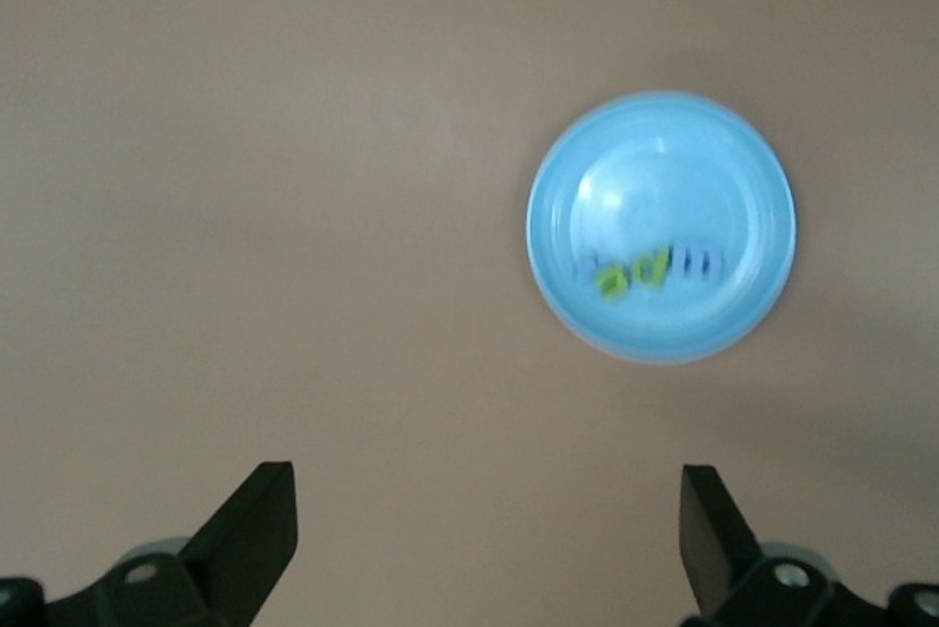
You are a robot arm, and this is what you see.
For the next grasp on the blue plate at (661, 208), shift left or shift right?
Options: right | left
right
how far till the fingertips are even with the blue plate at (661, 208)
Options: 0.66 m | 0.19 m | 0.36 m
0.36 m
